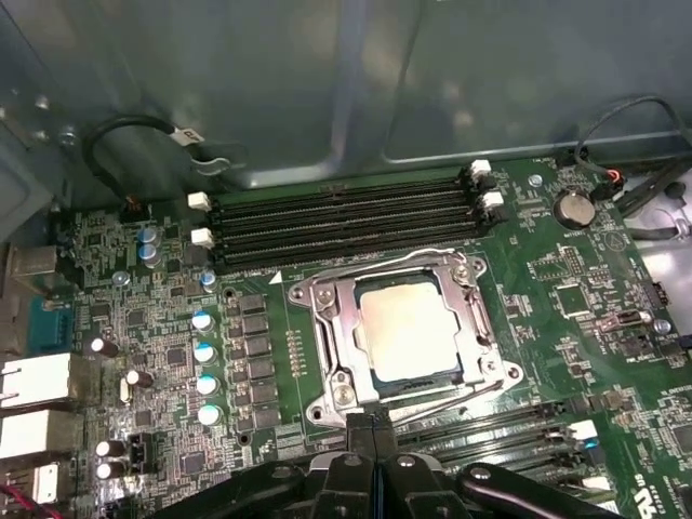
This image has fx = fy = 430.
the depth at the spot at (528, 146)? Tell me briefly.
Somewhere near 24.8 cm.
How far would I have to move to get from the cpu cover at (327, 335) to the spot at (549, 57) in a straight line? Tell me briefly.
Approximately 15.8 cm.
distance from camera to the cpu cover at (327, 335)? Tell me briefly.
Its depth is about 19.8 cm.
how far away is the spot at (210, 357) from the camera in this shot
Tell me briefly.
About 18.5 cm from the camera.
What depth does the camera see the spot at (494, 81) at? Tell me briefly.
The camera is 19.3 cm from the spot at (494, 81).
How much distance separates the camera from the spot at (549, 57)? Tell me briefly.
18.6 cm from the camera.
How far does the camera sit from the spot at (127, 288)? Tell me briefly.
I'd say 20.2 cm.
